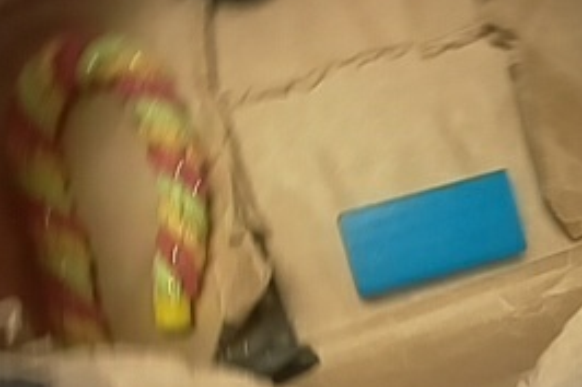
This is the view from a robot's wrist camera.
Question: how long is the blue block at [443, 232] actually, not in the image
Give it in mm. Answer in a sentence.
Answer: The estimate for the length of the blue block at [443, 232] is 62 millimeters.

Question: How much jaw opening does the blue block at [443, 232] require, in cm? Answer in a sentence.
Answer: Side to side, the width of the blue block at [443, 232] is about 3.0 centimeters.

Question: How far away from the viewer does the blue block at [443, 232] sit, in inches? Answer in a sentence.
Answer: From where the picture was taken, the blue block at [443, 232] is about 10.1 inches away.

